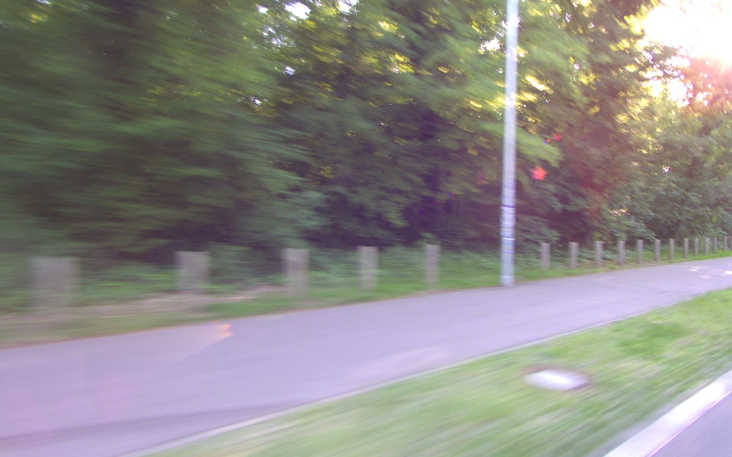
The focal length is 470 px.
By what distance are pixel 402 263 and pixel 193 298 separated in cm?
596

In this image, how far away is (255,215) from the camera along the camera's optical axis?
30.2ft

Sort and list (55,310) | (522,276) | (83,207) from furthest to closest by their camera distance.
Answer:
(522,276), (83,207), (55,310)

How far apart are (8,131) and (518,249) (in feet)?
50.3

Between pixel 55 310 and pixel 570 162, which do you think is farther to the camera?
pixel 570 162

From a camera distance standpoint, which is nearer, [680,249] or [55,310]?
[55,310]

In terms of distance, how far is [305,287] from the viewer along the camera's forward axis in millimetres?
8701

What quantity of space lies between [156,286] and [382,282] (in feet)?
13.4

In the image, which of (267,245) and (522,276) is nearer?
(267,245)

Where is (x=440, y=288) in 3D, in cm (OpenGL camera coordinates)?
(152, -118, -950)

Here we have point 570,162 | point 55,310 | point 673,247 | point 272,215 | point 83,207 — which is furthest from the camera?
point 673,247

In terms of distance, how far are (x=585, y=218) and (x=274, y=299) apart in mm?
14595

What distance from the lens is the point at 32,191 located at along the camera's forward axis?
29.3 ft

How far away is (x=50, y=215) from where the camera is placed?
8995mm

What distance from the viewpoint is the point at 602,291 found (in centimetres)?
970

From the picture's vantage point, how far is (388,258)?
11913 millimetres

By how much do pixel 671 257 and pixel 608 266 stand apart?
6320 millimetres

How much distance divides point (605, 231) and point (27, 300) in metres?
19.9

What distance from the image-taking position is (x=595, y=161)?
15763 mm

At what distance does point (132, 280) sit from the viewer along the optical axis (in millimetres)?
8057

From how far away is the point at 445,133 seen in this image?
12.0 meters

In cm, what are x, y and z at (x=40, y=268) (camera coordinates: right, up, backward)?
(-460, -55, -683)

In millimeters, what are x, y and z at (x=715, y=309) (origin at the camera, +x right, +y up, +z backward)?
(6264, -1406, -8177)
